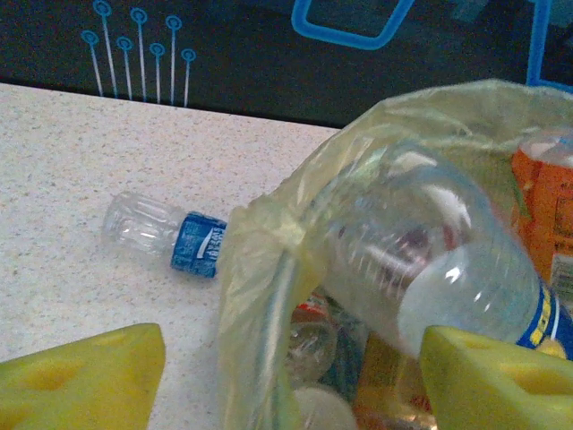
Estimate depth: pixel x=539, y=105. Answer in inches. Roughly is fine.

about 7 inches

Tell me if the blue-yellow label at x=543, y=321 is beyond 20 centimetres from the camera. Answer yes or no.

no

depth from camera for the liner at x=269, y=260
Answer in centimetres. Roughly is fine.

about 13 centimetres

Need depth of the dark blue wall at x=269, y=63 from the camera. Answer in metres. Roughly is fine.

about 0.45 metres

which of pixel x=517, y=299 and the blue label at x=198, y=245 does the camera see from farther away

the blue label at x=198, y=245

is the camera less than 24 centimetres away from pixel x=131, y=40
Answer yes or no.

no

